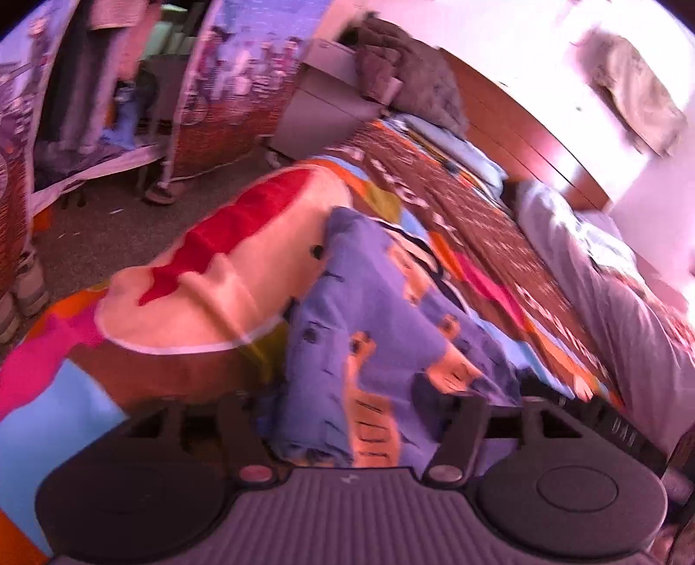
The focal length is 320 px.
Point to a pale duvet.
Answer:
(608, 295)

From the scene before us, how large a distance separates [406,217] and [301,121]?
1.166 metres

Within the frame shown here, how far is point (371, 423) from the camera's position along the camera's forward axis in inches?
5.52

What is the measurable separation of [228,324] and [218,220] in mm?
102

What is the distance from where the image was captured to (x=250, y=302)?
0.155 metres

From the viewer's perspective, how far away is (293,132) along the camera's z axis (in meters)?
1.399

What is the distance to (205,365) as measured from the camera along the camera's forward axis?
12.1 cm

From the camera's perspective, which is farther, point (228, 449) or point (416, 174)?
point (416, 174)

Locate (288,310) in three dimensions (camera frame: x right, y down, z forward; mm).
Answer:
(-31, 14, 165)

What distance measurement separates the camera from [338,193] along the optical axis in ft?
1.147

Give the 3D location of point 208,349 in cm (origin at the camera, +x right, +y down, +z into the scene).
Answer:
(-5.9, 2.8, 12.6)

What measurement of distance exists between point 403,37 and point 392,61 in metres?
0.295

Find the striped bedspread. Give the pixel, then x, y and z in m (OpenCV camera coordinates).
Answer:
(208,269), at (-0.071, -0.007, 0.155)

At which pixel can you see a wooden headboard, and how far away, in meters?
(521, 130), 1.553 meters

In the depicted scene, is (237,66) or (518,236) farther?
(518,236)

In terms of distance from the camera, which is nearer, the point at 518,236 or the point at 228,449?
the point at 228,449

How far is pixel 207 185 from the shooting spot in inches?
38.49

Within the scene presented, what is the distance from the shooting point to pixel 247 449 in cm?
6.5

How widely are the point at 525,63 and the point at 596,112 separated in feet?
1.865

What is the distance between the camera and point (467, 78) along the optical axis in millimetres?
1483
